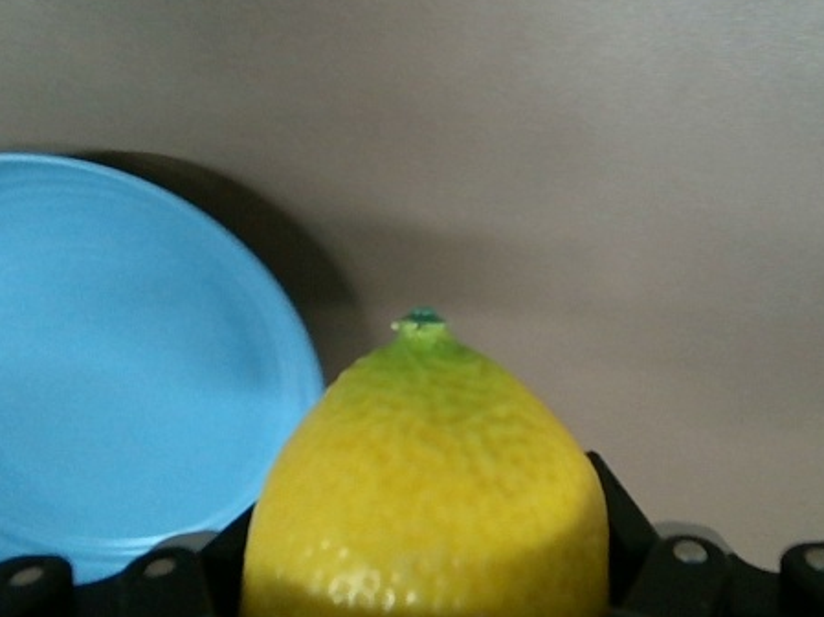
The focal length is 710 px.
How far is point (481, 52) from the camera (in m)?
0.253
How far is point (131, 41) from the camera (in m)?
0.248
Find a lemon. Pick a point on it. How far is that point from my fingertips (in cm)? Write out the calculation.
Where the fingertips would meet: at (453, 472), depth ~ 16.4 cm
Lemon: at (428, 518), depth ~ 9.5 cm
Forward = object depth - fingertip depth = 9.5 - 16.4 = -6.9 cm
Right of the fingertips ~ 0.1 cm
Down from the fingertips ~ -1.9 cm
Total distance = sqrt(forward**2 + right**2 + down**2) = sqrt((-6.9)**2 + 0.1**2 + (-1.9)**2) = 7.2 cm
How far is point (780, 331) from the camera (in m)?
0.286
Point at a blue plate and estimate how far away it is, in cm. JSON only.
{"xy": [114, 371], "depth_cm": 27.2}
